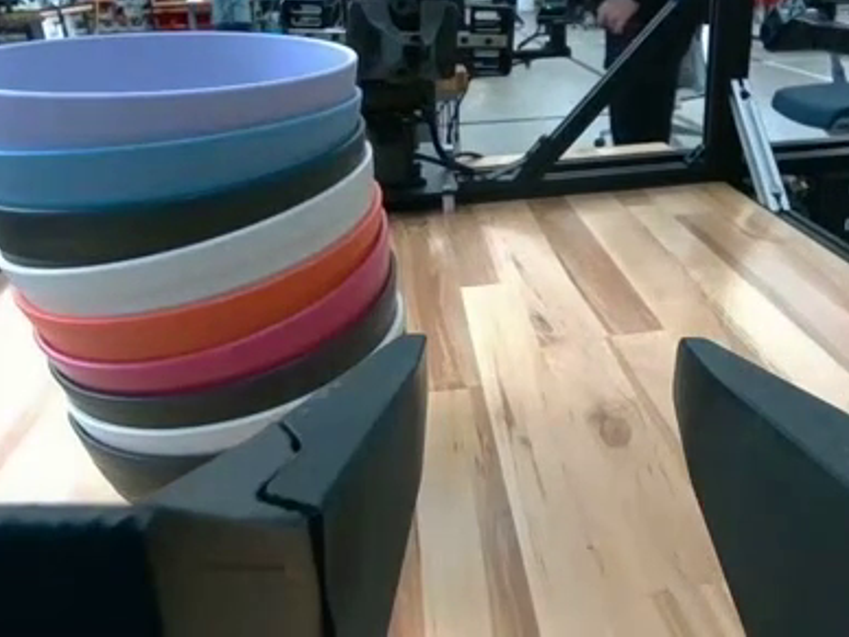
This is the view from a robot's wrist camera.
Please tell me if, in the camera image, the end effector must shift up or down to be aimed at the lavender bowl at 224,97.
up
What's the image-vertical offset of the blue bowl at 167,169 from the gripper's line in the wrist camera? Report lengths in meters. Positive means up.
0.004
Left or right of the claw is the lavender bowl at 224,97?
left
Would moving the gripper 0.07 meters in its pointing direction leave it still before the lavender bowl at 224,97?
yes
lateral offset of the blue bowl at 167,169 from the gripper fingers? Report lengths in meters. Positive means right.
-0.114
